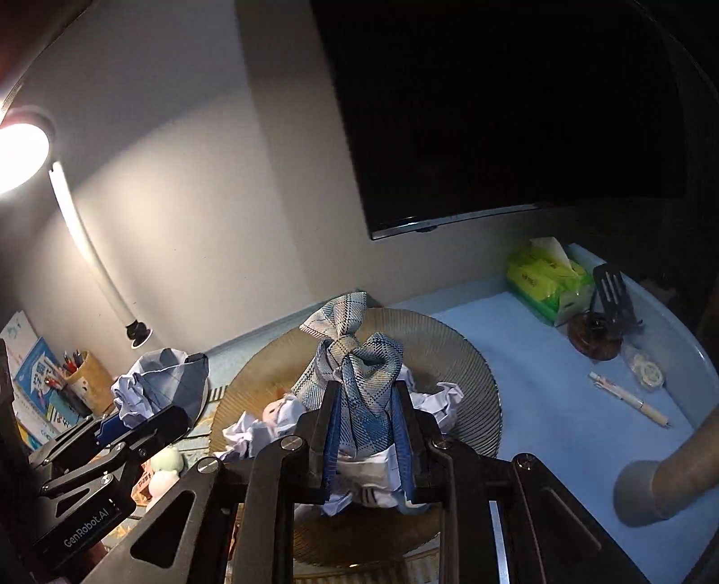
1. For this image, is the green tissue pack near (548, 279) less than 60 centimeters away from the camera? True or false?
True.
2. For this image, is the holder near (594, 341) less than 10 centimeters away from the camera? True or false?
False.
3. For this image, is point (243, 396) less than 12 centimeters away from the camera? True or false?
False.
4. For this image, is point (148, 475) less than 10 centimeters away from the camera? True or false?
False.
